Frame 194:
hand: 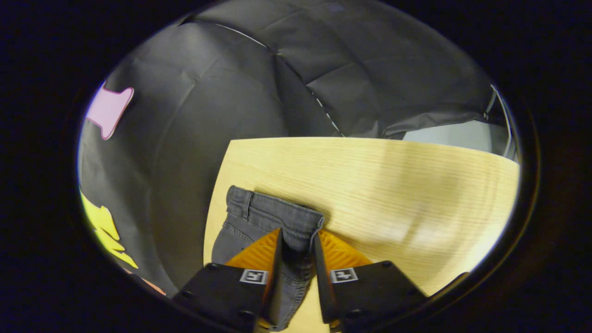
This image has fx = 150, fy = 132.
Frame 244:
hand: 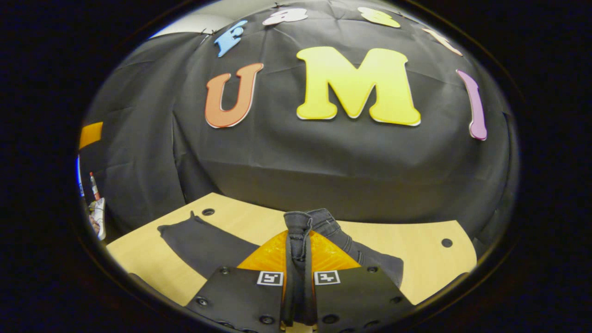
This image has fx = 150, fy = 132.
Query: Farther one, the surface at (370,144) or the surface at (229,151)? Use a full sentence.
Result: Of the surface at (370,144) and the surface at (229,151), the camera is farther from the surface at (229,151).
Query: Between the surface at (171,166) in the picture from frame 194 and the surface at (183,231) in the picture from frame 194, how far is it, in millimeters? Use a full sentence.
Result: The surface at (171,166) in the picture from frame 194 lies at a distance from the surface at (183,231) in the picture from frame 194 of about 239 mm.
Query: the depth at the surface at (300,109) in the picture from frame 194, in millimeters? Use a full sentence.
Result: The surface at (300,109) in the picture from frame 194 sits 589 mm from the camera.
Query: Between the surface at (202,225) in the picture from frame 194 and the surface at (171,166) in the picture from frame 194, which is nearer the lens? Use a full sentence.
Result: Of the surface at (171,166) in the picture from frame 194 and the surface at (202,225) in the picture from frame 194, the one in front from the camera's view is the surface at (171,166) in the picture from frame 194.
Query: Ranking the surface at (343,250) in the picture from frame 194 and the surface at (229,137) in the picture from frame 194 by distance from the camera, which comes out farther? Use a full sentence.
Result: Comparing how far the surface at (343,250) in the picture from frame 194 and the surface at (229,137) in the picture from frame 194 are from the camera, the farther is the surface at (229,137) in the picture from frame 194.
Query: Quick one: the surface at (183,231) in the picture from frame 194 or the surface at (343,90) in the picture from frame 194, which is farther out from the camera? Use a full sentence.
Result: Between the surface at (343,90) in the picture from frame 194 and the surface at (183,231) in the picture from frame 194, the one lying at greater depth is the surface at (343,90) in the picture from frame 194.
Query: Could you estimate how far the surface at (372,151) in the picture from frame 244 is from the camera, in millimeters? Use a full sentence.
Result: Measured from the camera, the surface at (372,151) in the picture from frame 244 is 401 mm away.
